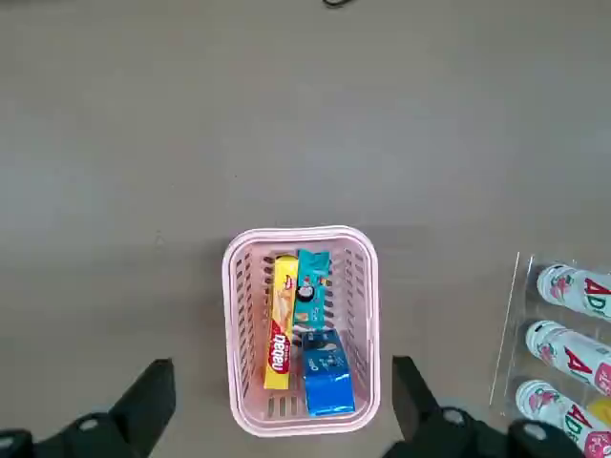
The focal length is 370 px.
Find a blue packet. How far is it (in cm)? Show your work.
Location: (328, 373)
Edges: (304, 375), (349, 370)
Size in pixels = sqrt((349 - 304)^2 + (375 - 370)^2) = 45 px
Real size ≈ 5.9 cm
Distance from the camera = focal length * real size / size in pixels = 370 * 5.9 / 45 = 48.5 cm
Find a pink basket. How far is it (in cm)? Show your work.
Location: (235, 334)
Edges: (298, 228), (305, 434)
Size in pixels = sqrt((305 - 298)^2 + (434 - 228)^2) = 206 px
Real size ≈ 27.5 cm
Distance from the camera = focal length * real size / size in pixels = 370 * 27.5 / 206 = 49.4 cm
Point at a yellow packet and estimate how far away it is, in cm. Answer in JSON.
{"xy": [282, 324], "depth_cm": 53.2}
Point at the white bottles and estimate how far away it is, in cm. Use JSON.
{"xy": [571, 355], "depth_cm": 53.7}
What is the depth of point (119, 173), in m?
0.598
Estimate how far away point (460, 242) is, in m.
0.636
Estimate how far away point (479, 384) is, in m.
0.657
